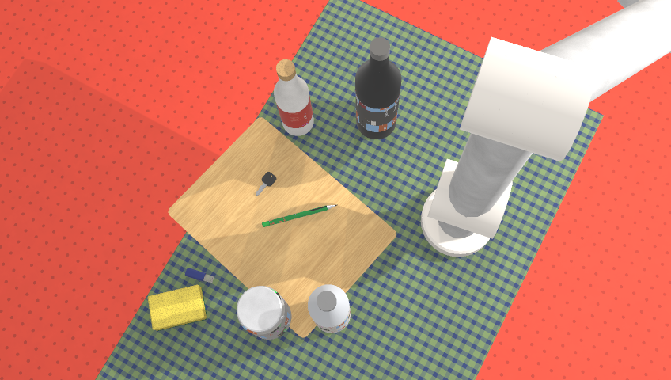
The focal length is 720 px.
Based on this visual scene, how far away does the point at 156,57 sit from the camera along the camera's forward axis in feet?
7.23

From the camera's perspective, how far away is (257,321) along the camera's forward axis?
44.09 inches

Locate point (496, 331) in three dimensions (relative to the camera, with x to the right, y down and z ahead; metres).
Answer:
(0.279, 0.244, 1.237)

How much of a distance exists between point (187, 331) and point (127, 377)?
12.7 centimetres

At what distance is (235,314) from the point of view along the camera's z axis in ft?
4.14

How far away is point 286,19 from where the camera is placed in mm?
2222

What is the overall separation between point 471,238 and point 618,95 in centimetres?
111.5

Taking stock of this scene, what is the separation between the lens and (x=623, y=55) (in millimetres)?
786

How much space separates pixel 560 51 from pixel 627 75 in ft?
0.39

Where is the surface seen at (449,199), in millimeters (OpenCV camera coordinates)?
(175, 14, 1095)

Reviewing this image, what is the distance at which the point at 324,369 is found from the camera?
48.45 inches

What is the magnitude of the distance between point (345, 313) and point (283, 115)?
372 millimetres

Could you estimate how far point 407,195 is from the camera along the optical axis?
130.9 cm

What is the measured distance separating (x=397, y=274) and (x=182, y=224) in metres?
0.40

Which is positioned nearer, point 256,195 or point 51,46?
point 256,195

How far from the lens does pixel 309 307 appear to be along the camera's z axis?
1120mm

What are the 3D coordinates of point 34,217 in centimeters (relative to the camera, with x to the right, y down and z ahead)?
(-87.5, 7.9, 207.8)

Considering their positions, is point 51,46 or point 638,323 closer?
point 638,323

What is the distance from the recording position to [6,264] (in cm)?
204.3

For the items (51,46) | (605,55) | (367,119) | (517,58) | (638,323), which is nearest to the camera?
(517,58)

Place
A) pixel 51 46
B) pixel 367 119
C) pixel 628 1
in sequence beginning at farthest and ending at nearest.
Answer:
pixel 51 46, pixel 367 119, pixel 628 1

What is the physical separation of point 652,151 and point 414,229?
1.11 m

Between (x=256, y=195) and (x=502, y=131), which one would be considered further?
(x=256, y=195)
